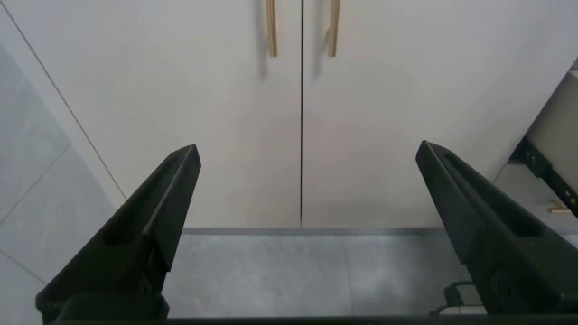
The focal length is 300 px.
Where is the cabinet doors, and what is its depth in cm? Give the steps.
Location: (379, 126)
Endpoints: (303, 113), (537, 113)
Span in pixels = 537 - 303 = 234 px
Physical span: about 36.3 cm
Depth = focal length * physical span / span in pixels = 300 * 36.3 / 234 = 46.5 cm
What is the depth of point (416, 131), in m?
0.47
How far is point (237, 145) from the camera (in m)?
0.49
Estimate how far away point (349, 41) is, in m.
0.36
